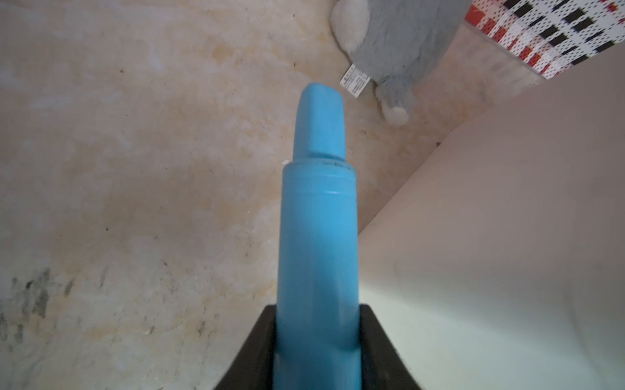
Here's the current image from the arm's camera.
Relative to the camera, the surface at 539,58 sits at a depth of 471 mm.
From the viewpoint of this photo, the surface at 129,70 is 174 mm away.
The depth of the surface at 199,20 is 203 mm.
